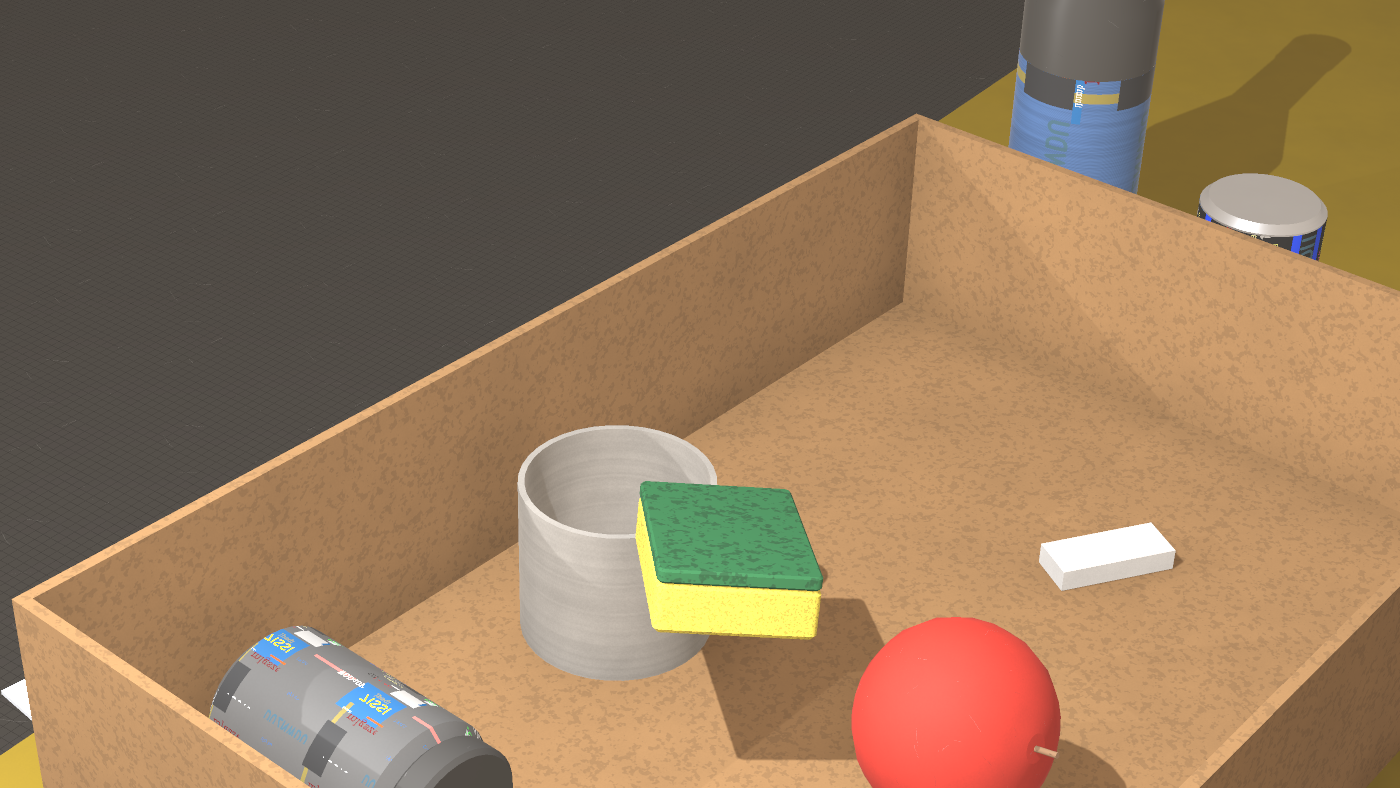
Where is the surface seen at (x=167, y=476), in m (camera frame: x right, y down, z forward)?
(-0.563, 0.087, 2.417)

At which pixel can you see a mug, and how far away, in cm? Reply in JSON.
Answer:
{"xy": [597, 572], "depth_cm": 100.5}

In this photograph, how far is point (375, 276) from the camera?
109.76 inches

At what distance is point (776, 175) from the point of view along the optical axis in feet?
9.99

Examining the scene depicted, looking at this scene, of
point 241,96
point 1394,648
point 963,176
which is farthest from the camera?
point 241,96

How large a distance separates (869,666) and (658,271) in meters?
0.29

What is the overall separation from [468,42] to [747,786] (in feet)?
8.29

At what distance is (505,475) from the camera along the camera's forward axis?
1096 mm

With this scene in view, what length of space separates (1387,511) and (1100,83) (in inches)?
10.92

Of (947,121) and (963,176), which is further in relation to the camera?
(947,121)

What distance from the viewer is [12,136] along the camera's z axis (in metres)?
3.08

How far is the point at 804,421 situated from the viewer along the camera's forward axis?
1.22 meters

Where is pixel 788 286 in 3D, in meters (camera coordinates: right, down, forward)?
(0.048, -0.058, 1.231)

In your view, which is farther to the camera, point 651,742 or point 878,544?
point 878,544

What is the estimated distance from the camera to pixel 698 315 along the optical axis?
1.17 meters

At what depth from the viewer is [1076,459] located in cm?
120.0

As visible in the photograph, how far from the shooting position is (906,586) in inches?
43.42

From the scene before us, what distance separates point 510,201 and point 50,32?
0.87m
